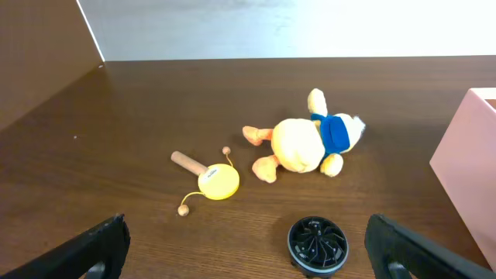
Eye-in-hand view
Relative to the gripper, the black ribbed wheel is on the right.
Only counting the approach direction, the rattle is forward of the fingertip plane by 18.6cm.
Aligning the TCP with the rattle requires a shift to the left.
Along where the gripper points, the separation between its tips and the black ribbed wheel is 8.6cm.
